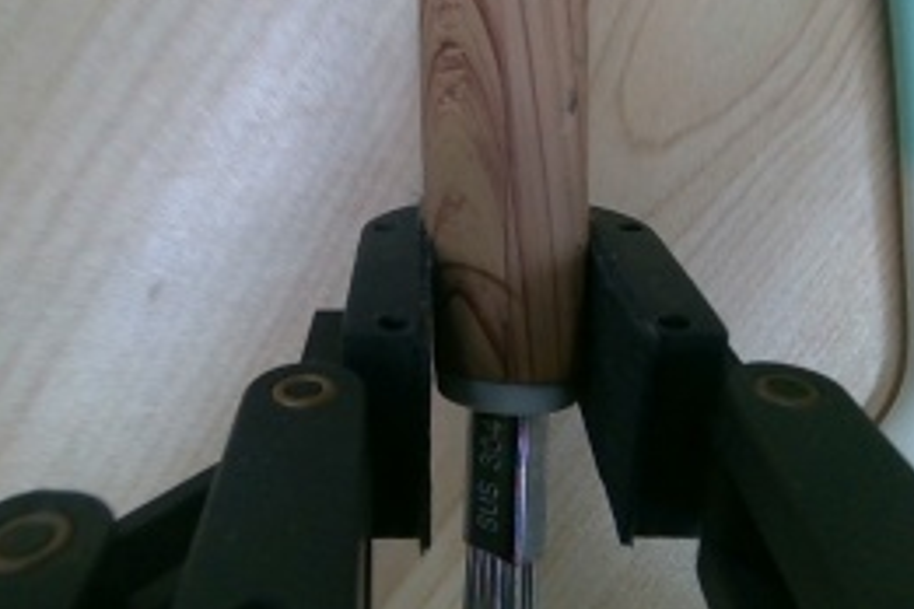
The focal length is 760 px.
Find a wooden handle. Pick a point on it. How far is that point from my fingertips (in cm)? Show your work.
Where the fingertips would meet: pixel (489, 277), depth ≈ 11.4 cm
Wooden handle: pixel (502, 225), depth ≈ 8.6 cm
Forward = object depth - fingertip depth = 8.6 - 11.4 = -2.8 cm
Right of the fingertips ≈ -0.1 cm
Down from the fingertips ≈ -0.8 cm
Distance = √(forward² + right² + down²) = √((-2.8)² + (-0.1)² + (-0.8)²) = 2.9 cm
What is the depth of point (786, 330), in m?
0.120
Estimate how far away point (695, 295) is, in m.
0.077
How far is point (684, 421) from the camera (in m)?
0.075
